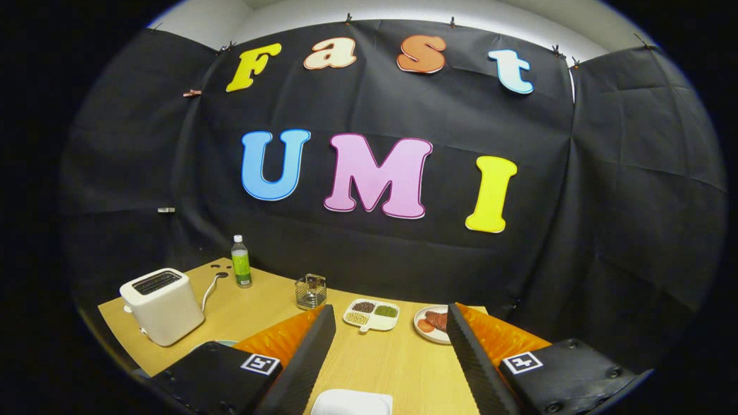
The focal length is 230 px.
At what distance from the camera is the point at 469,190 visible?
2.427 feet

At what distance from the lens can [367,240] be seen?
0.826 meters

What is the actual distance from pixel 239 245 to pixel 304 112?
613 millimetres

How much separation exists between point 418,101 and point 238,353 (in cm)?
86.6

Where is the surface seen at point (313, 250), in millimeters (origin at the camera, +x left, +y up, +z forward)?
(219, -188, 872)

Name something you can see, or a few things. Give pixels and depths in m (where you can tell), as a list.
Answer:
- round plate [425,329]: 0.542 m
- small clear glass holder [310,291]
- pale rounded slab [351,413]
- pale toaster [163,304]
- bottle [241,262]: 0.715 m
- divided tray [371,314]: 0.625 m

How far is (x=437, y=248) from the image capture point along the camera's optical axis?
78.2 cm

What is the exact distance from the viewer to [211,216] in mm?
971

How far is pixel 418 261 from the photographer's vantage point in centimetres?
79.9

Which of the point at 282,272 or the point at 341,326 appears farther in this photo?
the point at 282,272

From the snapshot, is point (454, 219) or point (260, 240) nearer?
point (454, 219)

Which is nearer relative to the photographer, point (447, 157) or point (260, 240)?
point (447, 157)

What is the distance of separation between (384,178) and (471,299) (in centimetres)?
63.2

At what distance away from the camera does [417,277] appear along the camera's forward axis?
0.806 meters

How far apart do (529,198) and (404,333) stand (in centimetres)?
68.1

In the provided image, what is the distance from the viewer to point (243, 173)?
899 millimetres

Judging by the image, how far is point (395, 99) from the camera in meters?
0.747

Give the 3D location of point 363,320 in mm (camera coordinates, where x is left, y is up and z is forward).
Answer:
(24, -370, 594)
